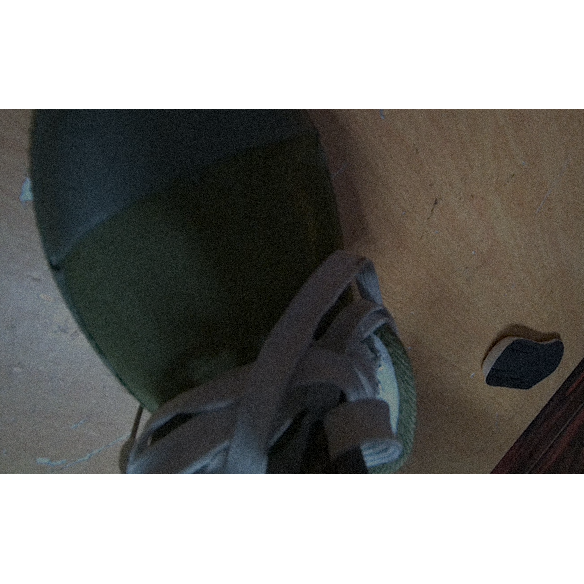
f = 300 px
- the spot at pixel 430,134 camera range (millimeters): 158
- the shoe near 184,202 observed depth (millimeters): 98
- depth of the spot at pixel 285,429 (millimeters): 87
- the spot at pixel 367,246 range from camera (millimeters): 180
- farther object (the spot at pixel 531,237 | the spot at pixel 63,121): spot at pixel 531,237
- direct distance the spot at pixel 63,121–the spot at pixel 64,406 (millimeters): 120
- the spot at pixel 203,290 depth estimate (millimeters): 105
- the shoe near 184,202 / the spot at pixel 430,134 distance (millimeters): 141
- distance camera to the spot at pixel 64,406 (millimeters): 155
